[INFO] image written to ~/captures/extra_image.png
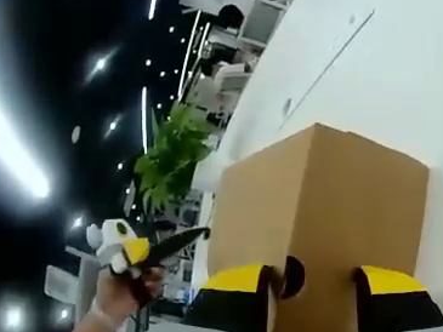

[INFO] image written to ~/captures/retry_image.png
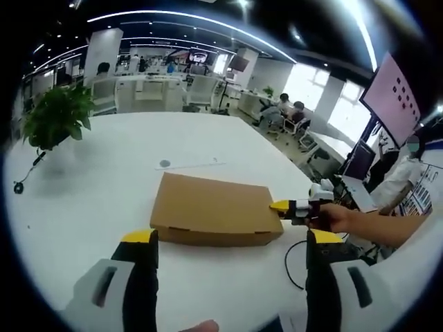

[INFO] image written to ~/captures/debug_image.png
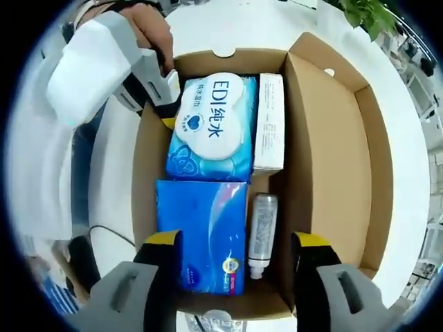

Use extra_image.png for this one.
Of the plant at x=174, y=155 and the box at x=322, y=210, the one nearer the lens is the box.
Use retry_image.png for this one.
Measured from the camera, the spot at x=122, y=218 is 29.3cm away.
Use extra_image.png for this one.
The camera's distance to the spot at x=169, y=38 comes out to 524.7cm.
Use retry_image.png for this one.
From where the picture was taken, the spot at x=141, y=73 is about 355.1cm away.
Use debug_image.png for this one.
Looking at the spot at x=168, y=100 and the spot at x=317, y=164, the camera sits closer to the spot at x=317, y=164.
